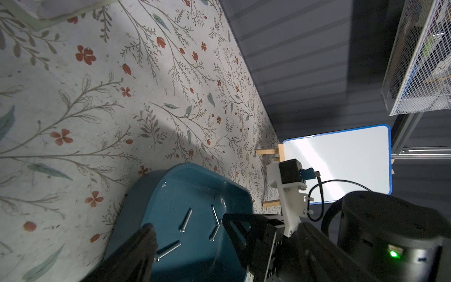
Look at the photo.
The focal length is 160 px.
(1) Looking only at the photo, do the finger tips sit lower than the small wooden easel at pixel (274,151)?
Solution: Yes.
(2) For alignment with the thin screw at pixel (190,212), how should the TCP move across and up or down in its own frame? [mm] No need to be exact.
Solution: 55 millimeters left / 122 millimeters down.
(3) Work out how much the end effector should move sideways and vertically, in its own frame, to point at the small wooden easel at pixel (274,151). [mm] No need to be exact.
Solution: 156 millimeters right / 159 millimeters down.
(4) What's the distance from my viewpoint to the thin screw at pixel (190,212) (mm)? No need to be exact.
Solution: ~254 millimeters.
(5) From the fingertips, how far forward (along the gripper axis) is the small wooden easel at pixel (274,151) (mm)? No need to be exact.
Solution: ~360 millimeters.
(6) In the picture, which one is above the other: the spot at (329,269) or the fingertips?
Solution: The fingertips.
